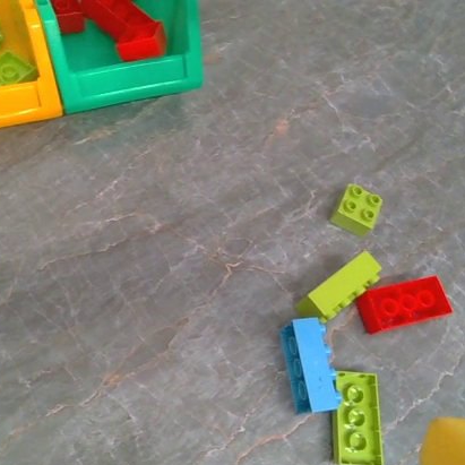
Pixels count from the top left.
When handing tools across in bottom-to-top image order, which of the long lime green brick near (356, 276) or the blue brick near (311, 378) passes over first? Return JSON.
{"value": "the blue brick"}

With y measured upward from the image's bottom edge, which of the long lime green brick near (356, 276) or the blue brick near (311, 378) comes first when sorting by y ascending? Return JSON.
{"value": "the blue brick"}

